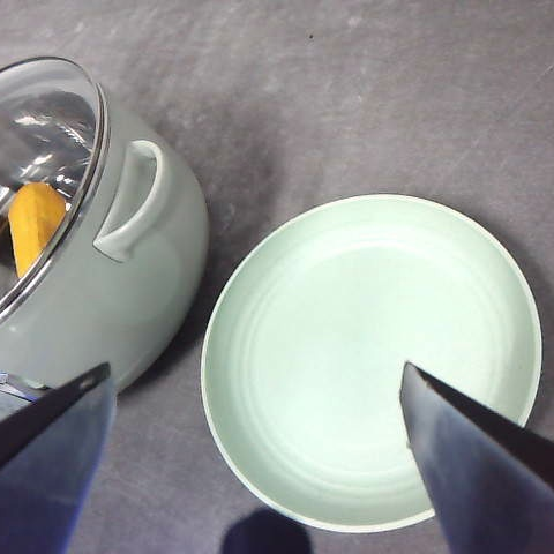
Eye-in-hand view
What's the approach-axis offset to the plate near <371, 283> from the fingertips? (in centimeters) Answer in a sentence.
Ignoring sideways offset, the plate near <371, 283> is ahead of the fingertips along the approach axis by 19.5 cm.
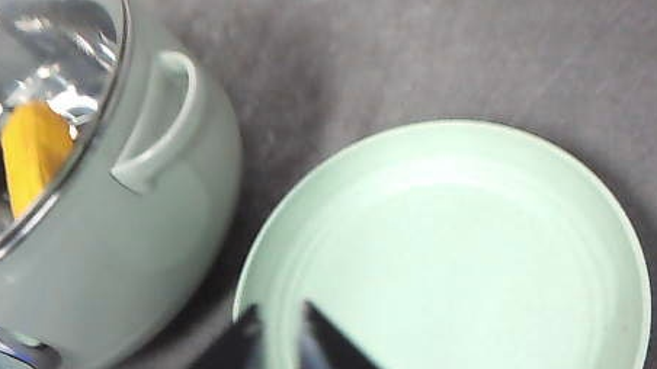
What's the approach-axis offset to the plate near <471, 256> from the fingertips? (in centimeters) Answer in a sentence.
Ignoring sideways offset, the plate near <471, 256> is ahead of the fingertips along the approach axis by 18.2 cm.
